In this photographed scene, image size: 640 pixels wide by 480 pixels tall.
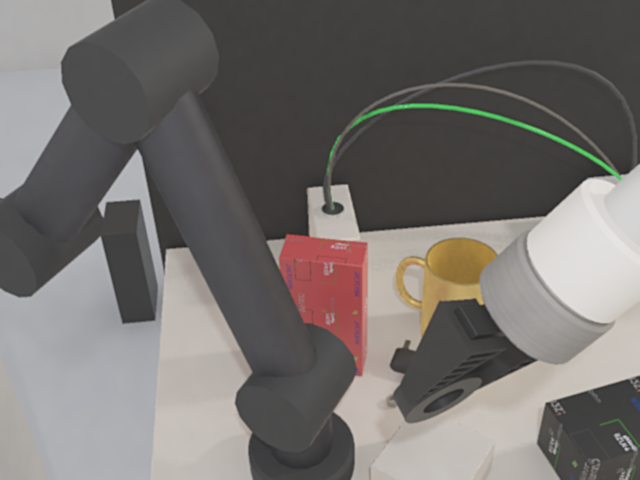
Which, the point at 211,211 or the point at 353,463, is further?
the point at 353,463

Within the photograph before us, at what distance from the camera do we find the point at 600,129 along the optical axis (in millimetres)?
1065

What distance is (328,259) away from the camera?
82.9cm

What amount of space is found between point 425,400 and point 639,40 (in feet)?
2.100

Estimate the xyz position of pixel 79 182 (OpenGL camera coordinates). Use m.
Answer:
(-0.190, 0.045, -0.656)

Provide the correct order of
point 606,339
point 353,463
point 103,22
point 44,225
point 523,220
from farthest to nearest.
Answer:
point 103,22, point 523,220, point 606,339, point 353,463, point 44,225

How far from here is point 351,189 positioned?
1.085 metres

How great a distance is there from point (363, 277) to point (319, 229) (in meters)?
0.166

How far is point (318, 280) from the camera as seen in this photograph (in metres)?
0.843

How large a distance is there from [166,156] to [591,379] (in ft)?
1.792

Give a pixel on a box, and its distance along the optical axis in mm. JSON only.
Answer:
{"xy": [330, 287], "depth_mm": 846}

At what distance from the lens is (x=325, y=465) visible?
0.790 metres

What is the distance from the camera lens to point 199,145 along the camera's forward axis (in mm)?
625

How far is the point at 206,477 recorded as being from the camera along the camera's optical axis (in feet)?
2.708

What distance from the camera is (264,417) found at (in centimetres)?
73.5

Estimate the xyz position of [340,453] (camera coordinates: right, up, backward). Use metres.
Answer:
(0.020, -0.206, -0.801)

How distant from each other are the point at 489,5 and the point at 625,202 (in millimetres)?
549

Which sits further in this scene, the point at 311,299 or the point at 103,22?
the point at 103,22
